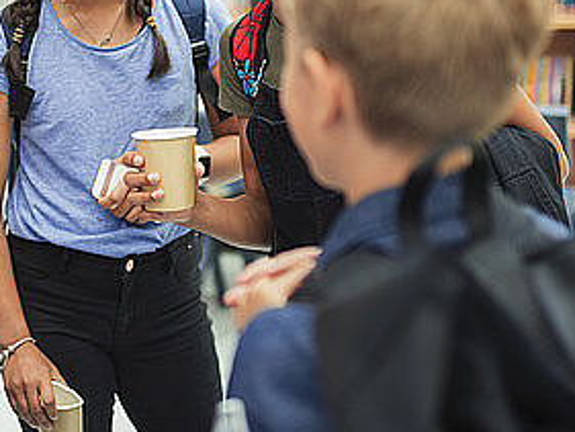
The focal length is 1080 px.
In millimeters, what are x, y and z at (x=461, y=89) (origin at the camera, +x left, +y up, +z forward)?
(-141, 103, 877)

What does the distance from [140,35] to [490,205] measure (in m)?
1.25

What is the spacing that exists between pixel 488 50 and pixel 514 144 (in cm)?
50

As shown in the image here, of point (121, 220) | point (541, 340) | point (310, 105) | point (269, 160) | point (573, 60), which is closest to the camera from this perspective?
point (541, 340)

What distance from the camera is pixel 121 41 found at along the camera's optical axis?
1950 mm

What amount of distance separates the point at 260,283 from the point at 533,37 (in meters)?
0.35

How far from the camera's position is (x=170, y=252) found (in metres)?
1.98

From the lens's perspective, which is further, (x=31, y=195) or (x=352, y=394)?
(x=31, y=195)

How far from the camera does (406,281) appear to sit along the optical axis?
2.53 ft

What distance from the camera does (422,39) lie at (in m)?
0.85

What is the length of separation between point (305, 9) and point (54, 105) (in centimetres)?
106

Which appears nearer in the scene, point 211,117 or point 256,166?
point 256,166

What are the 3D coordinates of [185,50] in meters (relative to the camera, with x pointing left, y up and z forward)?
(0.19, 0.31, 2.01)

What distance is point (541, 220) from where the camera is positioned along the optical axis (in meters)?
0.97

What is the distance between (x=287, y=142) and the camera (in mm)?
1596

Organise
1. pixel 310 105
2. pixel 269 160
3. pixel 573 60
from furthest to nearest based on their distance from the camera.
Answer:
1. pixel 573 60
2. pixel 269 160
3. pixel 310 105

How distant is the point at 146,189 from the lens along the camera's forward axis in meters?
1.72

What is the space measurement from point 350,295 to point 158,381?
4.03ft

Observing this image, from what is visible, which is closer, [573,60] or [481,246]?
[481,246]

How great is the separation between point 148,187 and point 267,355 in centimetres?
88

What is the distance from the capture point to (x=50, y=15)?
1.92 m

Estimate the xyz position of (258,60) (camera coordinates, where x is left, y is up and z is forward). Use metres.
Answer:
(0.05, 0.25, 1.70)

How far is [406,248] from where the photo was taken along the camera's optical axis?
0.77 metres
